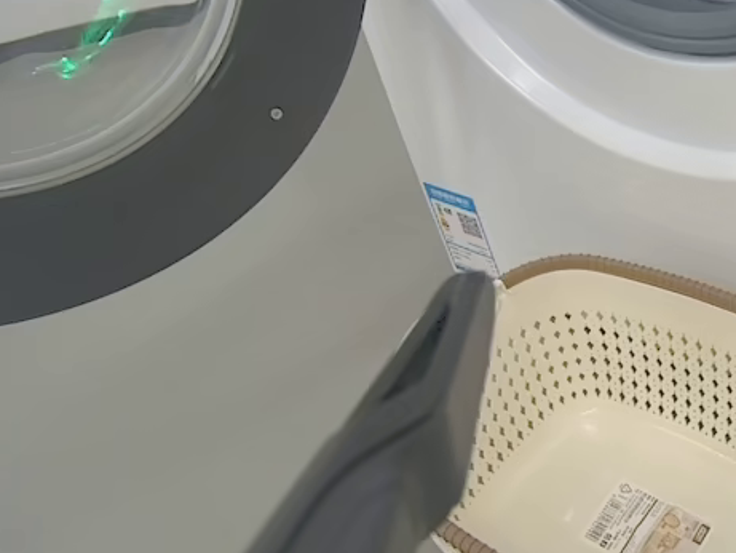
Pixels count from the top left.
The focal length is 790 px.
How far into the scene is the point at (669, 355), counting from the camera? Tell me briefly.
The camera is separated from the point at (669, 355) by 539 mm.

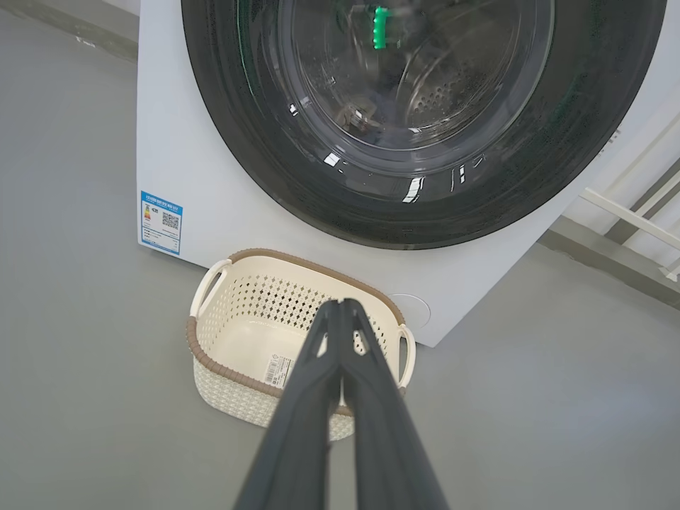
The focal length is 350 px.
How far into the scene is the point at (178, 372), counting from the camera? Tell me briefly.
The camera is separated from the point at (178, 372) by 478 mm.

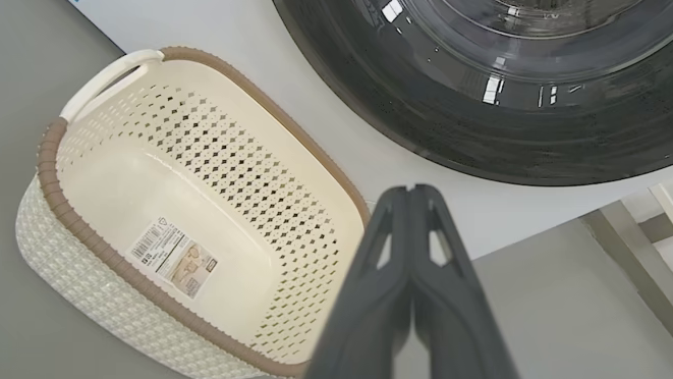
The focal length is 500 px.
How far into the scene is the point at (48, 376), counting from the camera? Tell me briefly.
The camera is separated from the point at (48, 376) by 424 mm.

